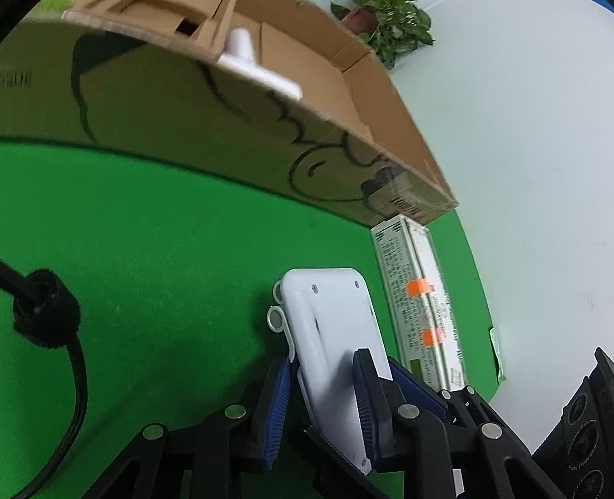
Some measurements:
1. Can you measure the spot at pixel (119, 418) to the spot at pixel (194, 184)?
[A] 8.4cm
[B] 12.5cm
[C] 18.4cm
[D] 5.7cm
[B]
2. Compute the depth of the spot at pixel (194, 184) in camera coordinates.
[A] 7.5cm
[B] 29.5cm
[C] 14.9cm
[C]
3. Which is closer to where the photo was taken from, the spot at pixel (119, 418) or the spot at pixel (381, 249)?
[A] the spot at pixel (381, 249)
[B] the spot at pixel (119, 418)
[B]
